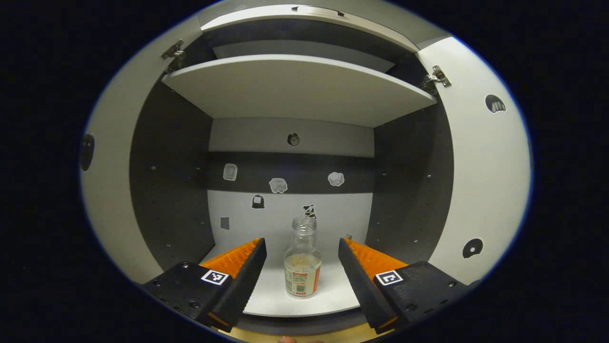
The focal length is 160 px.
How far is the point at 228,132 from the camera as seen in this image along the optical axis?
35.8cm

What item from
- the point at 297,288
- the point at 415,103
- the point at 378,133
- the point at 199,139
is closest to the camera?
the point at 297,288

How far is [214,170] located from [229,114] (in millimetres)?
173

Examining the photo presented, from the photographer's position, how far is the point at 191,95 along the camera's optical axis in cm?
19.9

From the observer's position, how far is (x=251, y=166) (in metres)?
0.371

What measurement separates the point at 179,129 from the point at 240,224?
0.310 meters

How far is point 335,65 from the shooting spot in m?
0.155

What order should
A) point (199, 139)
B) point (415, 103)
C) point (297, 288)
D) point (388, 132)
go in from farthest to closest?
point (388, 132) → point (199, 139) → point (415, 103) → point (297, 288)

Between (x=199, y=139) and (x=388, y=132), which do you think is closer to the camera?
(x=199, y=139)

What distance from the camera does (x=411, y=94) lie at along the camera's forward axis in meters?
0.183

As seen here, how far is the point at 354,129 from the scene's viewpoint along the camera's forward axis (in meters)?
0.408

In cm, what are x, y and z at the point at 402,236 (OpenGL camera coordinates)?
(22.6, -16.3, -26.8)

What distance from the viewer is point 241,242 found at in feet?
1.228

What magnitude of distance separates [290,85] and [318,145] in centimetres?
20.4

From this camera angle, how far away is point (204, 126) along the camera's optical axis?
0.310 m

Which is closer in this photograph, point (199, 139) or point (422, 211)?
point (422, 211)

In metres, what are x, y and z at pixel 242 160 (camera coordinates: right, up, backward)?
(-0.157, 0.037, -0.367)

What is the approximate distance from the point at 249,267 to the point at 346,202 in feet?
1.160

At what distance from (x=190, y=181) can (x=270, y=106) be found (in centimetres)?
26.3

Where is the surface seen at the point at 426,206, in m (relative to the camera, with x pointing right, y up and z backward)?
(0.235, -0.072, -0.214)

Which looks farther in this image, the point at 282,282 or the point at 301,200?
the point at 301,200

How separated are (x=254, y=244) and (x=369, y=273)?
0.379ft

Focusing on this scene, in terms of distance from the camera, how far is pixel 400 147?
0.307 meters
